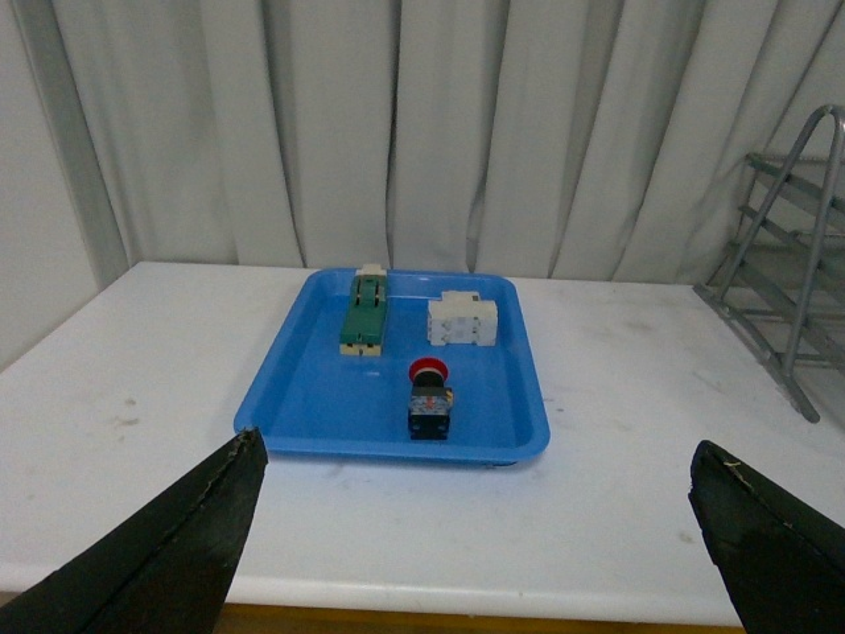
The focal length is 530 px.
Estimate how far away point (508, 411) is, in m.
0.50
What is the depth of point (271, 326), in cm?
61.6
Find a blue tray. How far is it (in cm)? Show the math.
Location: (304, 403)
Edges: (266, 358), (535, 371)
Span in pixels = sqrt((535 - 266)^2 + (371 - 358)^2) = 269 px
True span: about 25.7 cm
Distance from the camera = focal length * true span / span in pixels = 530 * 25.7 / 269 = 50.6 cm
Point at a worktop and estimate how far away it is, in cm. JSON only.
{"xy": [634, 436], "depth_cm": 47.4}
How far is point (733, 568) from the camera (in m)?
0.09
